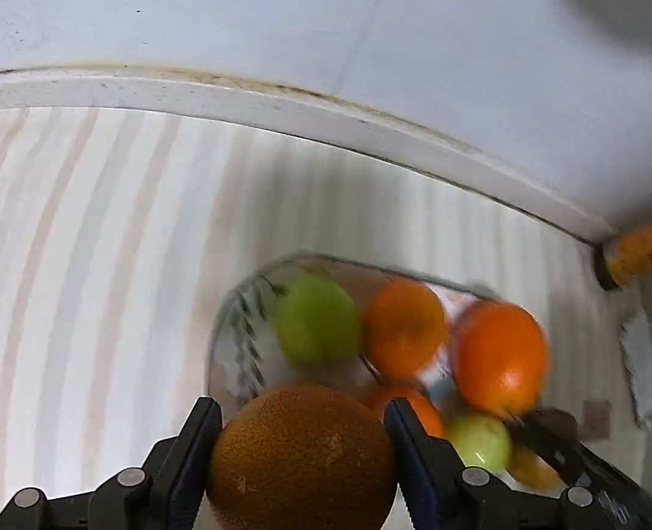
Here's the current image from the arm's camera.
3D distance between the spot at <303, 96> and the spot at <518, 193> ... 242 millimeters.
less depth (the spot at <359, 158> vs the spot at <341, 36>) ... The spot at <341, 36>.
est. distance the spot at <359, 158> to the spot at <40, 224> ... 276 millimeters.
